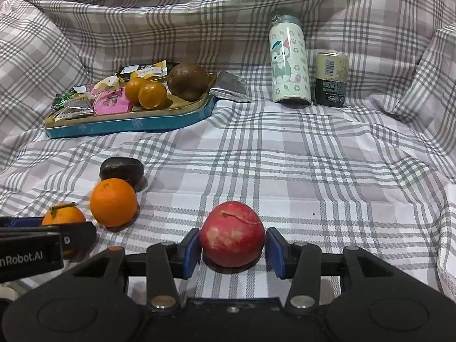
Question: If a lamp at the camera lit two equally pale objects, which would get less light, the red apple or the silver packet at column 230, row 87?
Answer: The silver packet.

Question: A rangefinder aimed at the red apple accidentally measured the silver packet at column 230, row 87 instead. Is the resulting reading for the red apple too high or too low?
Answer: Too high.

